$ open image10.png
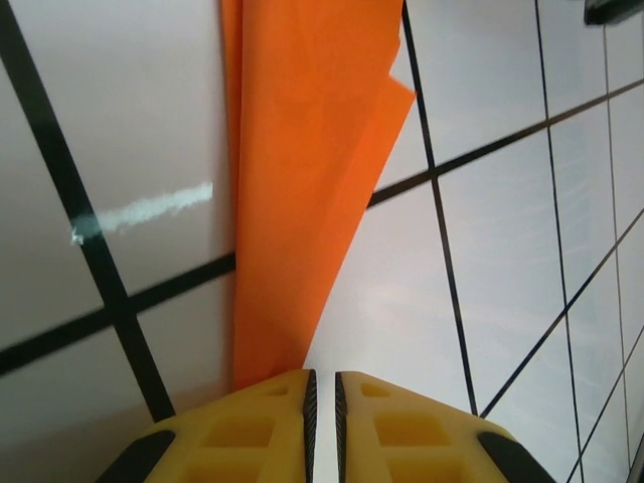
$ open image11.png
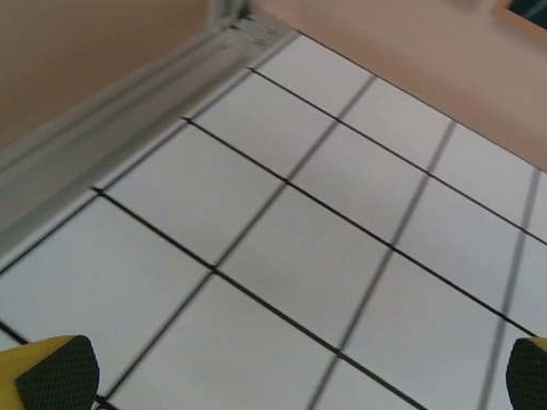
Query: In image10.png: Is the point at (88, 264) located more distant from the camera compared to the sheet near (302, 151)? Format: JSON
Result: {"result": false}
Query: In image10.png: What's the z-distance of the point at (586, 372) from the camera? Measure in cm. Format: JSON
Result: {"result_cm": 24.3}
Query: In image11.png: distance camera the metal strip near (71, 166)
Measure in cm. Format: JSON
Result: {"result_cm": 32.2}
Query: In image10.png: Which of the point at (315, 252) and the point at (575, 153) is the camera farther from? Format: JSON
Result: {"result": "point at (575, 153)"}
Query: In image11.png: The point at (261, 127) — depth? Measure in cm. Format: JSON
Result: {"result_cm": 38.5}
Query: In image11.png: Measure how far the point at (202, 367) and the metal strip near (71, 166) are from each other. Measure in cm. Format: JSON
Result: {"result_cm": 17.7}
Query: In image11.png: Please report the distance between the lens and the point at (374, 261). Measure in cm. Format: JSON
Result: {"result_cm": 32.6}
